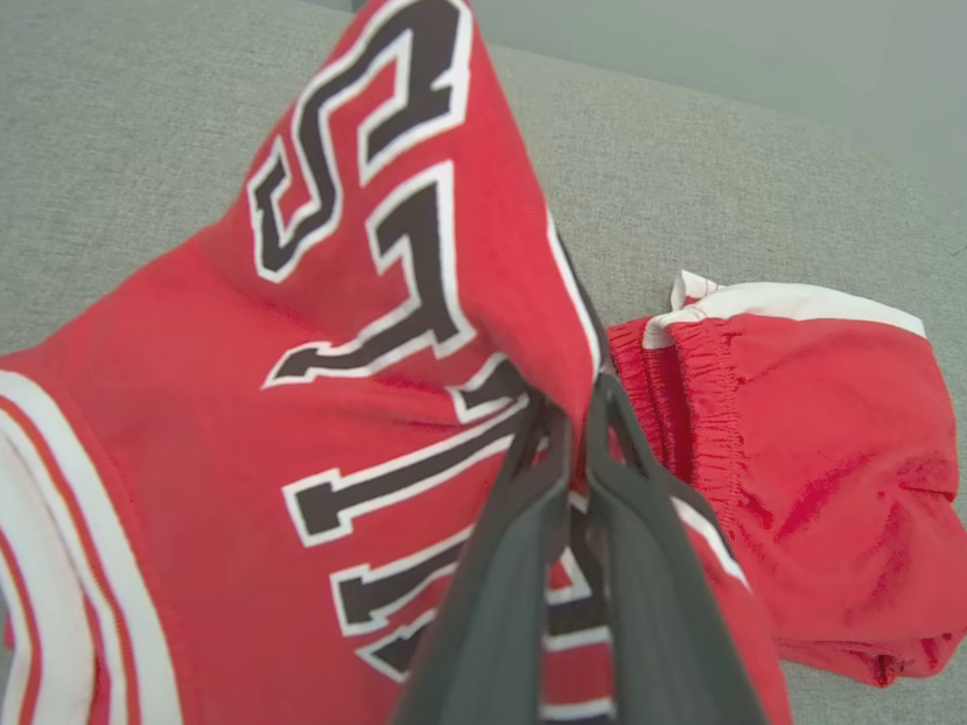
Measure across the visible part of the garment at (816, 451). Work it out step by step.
Actual size ~ 17.0 cm
Endpoints: (741, 284), (918, 677)
Size in the image = sqrt((918 - 741)**2 + (677 - 284)**2) = 431 px
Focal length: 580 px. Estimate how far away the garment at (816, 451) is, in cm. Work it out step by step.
Depth = focal length * actual size / size in the image = 580 * 17.0 / 431 = 22.9 cm
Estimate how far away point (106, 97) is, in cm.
25.4
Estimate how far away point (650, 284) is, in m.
0.28
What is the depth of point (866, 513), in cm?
22.8
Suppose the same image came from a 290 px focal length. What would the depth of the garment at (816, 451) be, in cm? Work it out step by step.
Depth = focal length * actual size / size in the image = 290 * 17.0 / 431 = 11.4 cm
